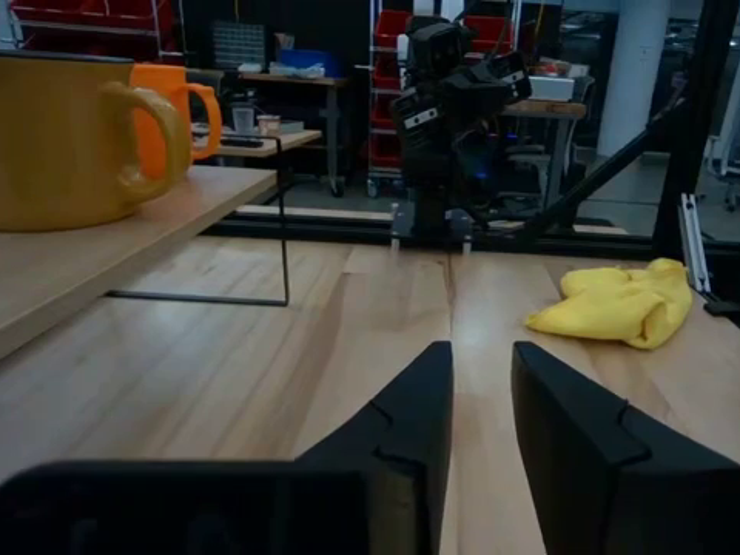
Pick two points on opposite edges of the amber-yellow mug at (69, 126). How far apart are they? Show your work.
Physical size ≈ 9.5 cm
Endpoints: (69, 56), (69, 227)
Apparent size = 227 - 56 = 171 px
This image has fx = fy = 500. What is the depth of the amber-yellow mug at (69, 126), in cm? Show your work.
Depth = focal length × physical size / apparent size = 500 × 9.5 / 171 = 27.8 cm
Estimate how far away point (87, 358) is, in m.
0.440
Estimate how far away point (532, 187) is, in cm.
292.6
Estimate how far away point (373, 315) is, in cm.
55.2
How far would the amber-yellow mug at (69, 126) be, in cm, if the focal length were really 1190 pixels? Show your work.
Depth = focal length × physical size / apparent size = 1190 × 9.5 / 171 = 66.1 cm
